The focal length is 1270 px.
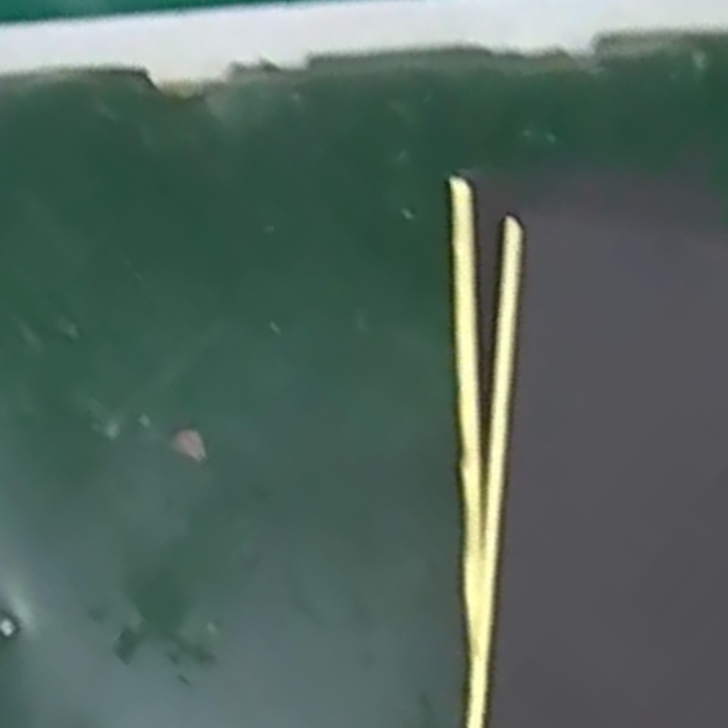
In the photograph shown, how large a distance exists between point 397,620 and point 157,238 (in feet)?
0.53

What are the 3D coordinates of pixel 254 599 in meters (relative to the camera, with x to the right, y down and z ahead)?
(-0.033, 0.068, 0.381)

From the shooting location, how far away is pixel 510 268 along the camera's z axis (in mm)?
440

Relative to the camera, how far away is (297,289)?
0.45 meters

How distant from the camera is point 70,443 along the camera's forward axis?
1.325ft

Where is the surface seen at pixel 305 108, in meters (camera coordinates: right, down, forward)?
(-0.022, -0.098, 0.481)

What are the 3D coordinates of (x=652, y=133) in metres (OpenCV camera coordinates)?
(0.107, -0.087, 0.485)

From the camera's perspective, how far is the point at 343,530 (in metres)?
0.40

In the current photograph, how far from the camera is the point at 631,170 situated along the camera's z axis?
18.61 inches

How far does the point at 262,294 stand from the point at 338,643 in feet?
0.41

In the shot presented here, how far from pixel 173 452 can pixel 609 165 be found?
19.2cm

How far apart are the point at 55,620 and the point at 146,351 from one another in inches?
3.81

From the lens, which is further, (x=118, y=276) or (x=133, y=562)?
(x=118, y=276)

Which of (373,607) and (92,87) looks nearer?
(373,607)

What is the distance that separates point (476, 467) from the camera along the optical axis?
1.326 feet

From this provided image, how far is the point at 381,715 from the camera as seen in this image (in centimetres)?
36.8

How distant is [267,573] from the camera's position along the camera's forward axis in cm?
38.6

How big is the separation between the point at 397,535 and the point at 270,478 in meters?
0.04

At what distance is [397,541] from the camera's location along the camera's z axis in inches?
15.55

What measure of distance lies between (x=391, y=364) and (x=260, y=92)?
127 millimetres

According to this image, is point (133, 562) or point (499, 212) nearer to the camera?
point (133, 562)
